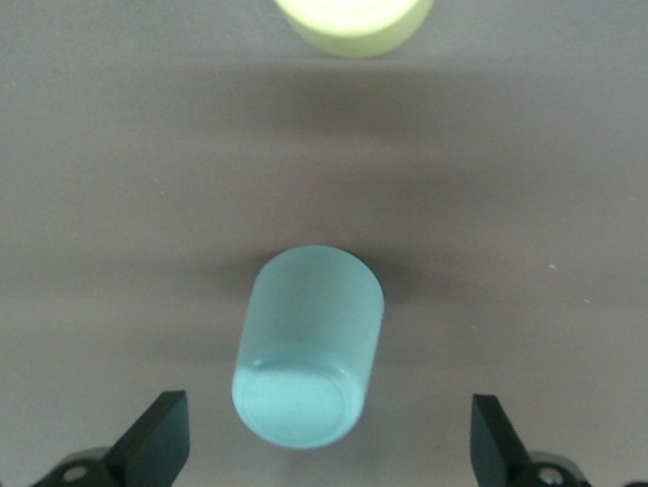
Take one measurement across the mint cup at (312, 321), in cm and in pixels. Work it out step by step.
Real size ≈ 10.1 cm
Endpoints: (286, 447), (329, 247)
Apparent size = √((329 - 286)² + (447 - 247)²) = 205 px
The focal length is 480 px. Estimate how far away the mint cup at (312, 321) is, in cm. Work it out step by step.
Depth = focal length × real size / apparent size = 480 × 10.1 / 205 = 23.6 cm
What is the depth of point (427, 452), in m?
0.324
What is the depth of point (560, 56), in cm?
22.9
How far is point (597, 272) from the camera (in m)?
0.272
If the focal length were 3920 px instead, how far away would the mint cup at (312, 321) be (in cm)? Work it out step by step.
Depth = focal length × real size / apparent size = 3920 × 10.1 / 205 = 193.1 cm
